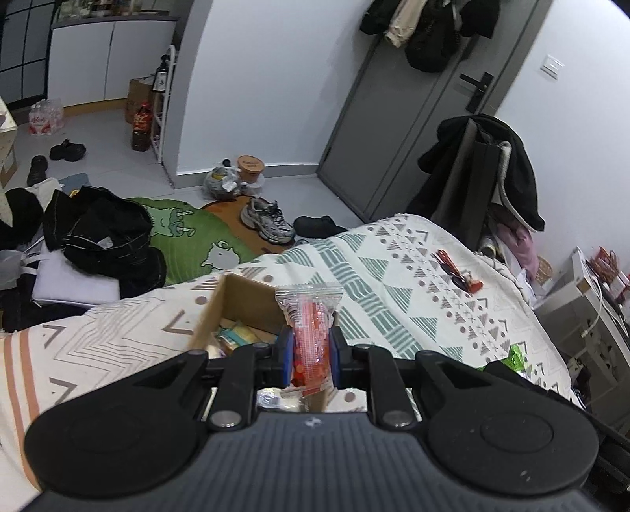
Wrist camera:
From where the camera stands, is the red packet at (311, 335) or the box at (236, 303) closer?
The red packet sits closer.
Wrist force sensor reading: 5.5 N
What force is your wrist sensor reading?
5.5 N
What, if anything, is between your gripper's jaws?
A clear plastic packet with something reddish inside is between the jaws.
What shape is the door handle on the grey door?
It is a straight lever joined to a long, narrow plate.
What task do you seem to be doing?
I seem to be moving packaged items into or out of an open cardboard box on the bed.
